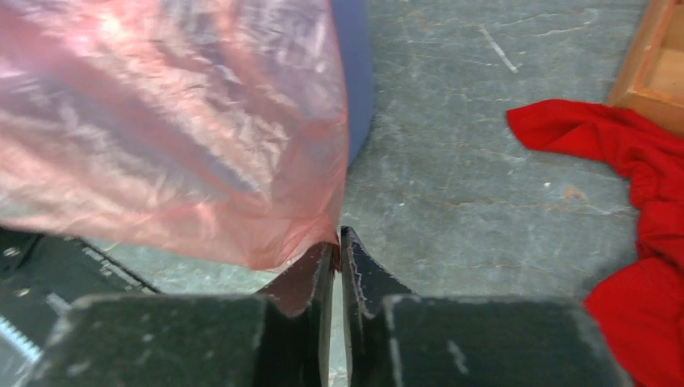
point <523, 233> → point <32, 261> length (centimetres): 54.3
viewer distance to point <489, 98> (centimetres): 35.0
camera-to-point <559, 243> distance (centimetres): 30.3
